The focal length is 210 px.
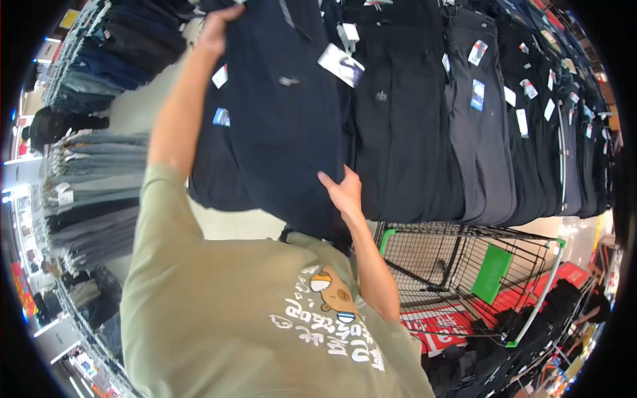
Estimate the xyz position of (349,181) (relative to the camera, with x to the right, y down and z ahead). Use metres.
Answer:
(0.065, -0.035, 0.410)

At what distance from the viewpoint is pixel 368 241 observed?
0.38 meters

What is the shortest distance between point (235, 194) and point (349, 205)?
0.29 meters

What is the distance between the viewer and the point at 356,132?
19.55 inches

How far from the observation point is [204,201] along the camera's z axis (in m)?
0.51

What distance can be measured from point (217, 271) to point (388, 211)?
37.6cm

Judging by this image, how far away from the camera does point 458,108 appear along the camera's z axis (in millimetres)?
446

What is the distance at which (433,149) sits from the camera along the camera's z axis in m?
0.43

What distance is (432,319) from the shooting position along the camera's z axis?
40.87 inches

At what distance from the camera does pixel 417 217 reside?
1.458 ft

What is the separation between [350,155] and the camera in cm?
48.5

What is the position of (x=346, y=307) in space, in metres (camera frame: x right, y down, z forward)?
(0.048, 0.178, 0.297)

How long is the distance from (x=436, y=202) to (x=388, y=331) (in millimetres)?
309

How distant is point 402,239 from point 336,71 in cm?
77.7

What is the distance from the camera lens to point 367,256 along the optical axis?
0.38 m

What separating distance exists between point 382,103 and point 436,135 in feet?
0.53

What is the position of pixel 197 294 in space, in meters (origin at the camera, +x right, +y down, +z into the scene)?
(-0.122, 0.098, 0.165)
